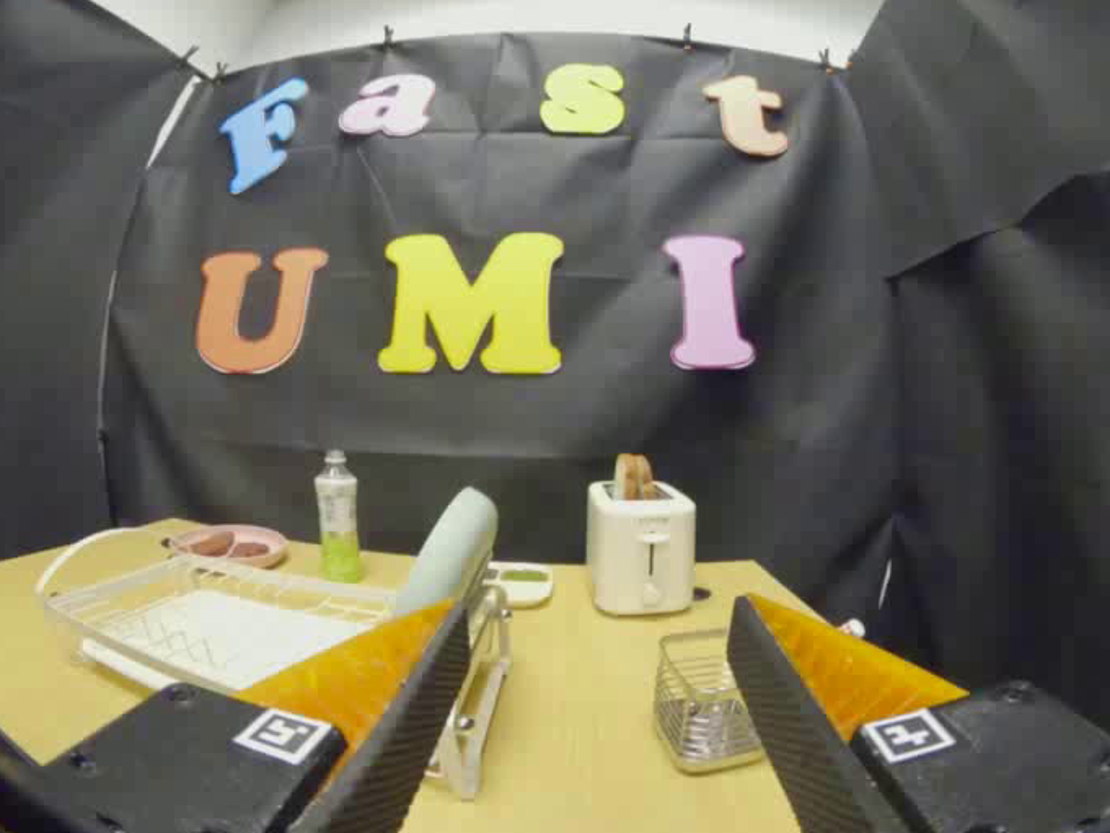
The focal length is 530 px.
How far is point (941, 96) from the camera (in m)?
0.640
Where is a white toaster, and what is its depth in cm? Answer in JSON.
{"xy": [641, 548], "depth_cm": 60.3}
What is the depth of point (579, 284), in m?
0.941
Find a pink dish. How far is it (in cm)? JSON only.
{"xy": [233, 545], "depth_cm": 69.7}
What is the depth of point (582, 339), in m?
0.937
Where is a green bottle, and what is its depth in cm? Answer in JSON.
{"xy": [338, 515], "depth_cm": 65.7}
